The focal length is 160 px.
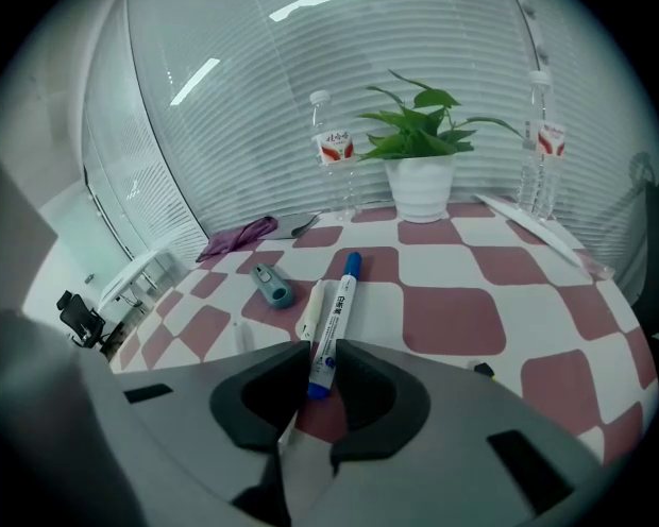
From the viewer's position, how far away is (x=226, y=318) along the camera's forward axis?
175 millimetres

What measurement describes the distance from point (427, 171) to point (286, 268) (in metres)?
0.231

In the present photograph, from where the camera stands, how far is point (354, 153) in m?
0.239

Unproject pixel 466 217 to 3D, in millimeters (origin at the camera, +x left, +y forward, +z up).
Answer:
(-222, 210, 74)

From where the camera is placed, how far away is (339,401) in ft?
0.289

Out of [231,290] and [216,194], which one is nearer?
[231,290]

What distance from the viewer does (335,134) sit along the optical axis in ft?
0.686

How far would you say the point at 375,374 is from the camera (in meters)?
0.068

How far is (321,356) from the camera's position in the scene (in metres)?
0.118

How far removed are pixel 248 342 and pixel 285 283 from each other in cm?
7.6

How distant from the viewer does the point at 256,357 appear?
0.242 feet

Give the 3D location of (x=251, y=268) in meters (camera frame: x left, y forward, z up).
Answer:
(0.133, 0.256, -0.008)

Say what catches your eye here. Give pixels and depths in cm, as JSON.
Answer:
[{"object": "thin pale stick", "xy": [241, 337], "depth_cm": 14.7}]

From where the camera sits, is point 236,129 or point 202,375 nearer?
point 202,375

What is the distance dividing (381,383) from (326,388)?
50 millimetres

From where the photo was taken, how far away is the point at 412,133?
143 millimetres

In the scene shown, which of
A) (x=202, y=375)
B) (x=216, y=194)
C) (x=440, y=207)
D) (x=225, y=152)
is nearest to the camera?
(x=202, y=375)

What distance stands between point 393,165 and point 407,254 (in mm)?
120
